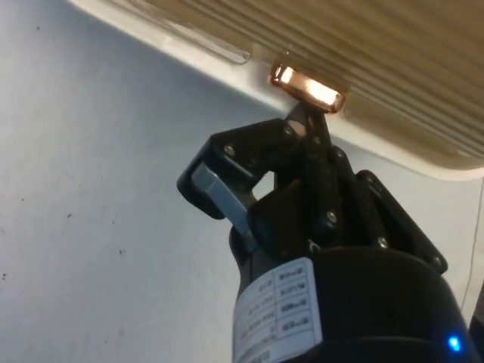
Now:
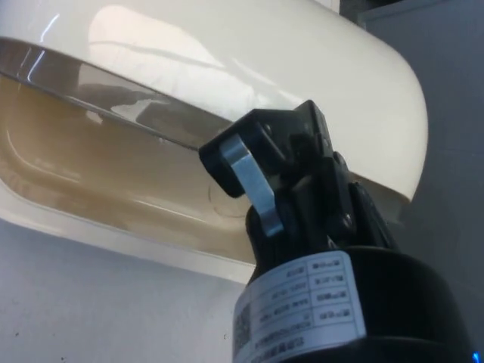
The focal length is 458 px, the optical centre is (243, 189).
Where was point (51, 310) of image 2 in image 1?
[112, 192]
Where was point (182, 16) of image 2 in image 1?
out of view
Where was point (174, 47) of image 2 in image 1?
out of view
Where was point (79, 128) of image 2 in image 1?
out of view
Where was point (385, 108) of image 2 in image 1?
out of view
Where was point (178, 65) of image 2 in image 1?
out of view
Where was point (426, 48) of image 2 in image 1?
out of view
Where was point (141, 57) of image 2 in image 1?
out of view
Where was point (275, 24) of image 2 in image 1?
out of view
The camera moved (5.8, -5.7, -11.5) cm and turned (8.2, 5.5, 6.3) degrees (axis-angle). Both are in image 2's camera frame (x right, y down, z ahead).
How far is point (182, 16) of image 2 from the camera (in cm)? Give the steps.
Match in image 1: out of view, so can't triangulate
Estimated depth ≈ 23.9 cm
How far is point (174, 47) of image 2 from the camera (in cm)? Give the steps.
Match in image 1: out of view, so can't triangulate
Estimated depth ≈ 23.9 cm
